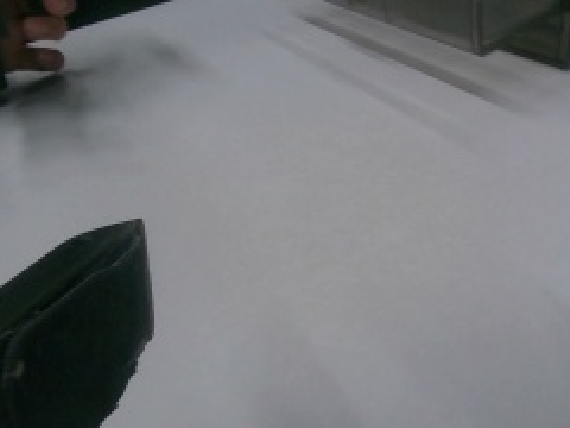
Measure how far the spot at pixel <77, 162> and the spot at pixel <559, 170> are from each other. Report lengths in mm. Leave out the unit. -> 265
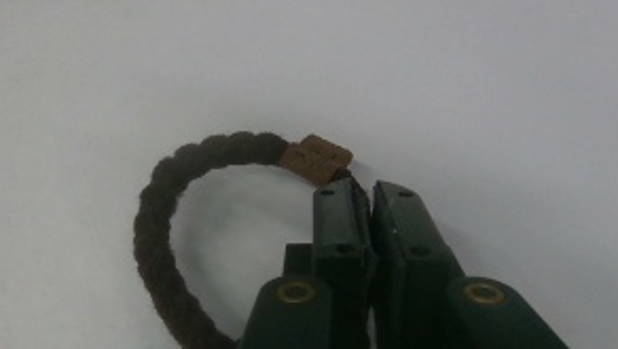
Measure how far the spot at pixel <424, 248> and the spot at pixel <485, 130> are from each other. Report lengths in mm. Leave out the unit. -> 80
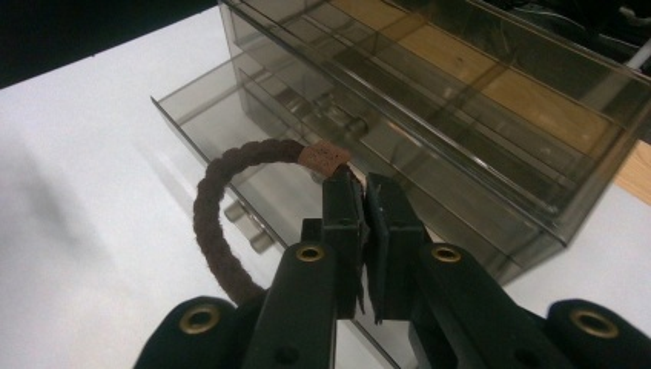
Measure how far the spot at pixel <111, 25> and the spot at pixel <559, 89> are from each other. Report lengths in mm. Leave out the unit. -> 438
